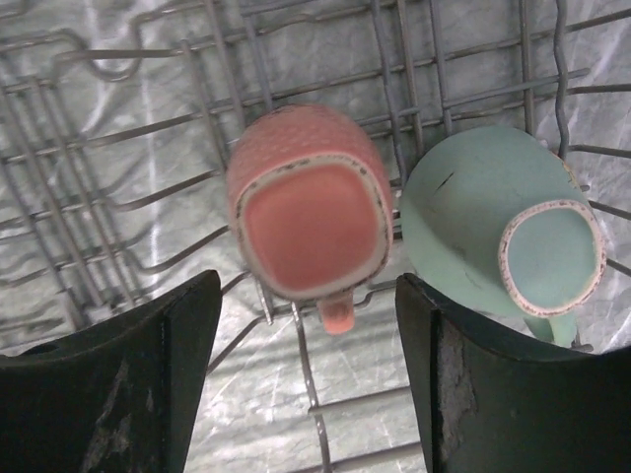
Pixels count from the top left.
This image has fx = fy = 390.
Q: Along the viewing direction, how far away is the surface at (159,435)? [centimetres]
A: 9.1
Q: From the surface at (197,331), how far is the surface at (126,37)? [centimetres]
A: 14.2
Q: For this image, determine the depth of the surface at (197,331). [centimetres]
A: 11.9
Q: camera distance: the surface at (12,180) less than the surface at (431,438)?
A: no
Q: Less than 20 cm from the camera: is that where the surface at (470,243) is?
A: yes
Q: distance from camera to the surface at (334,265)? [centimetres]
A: 11.3
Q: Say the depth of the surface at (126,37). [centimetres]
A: 17.6
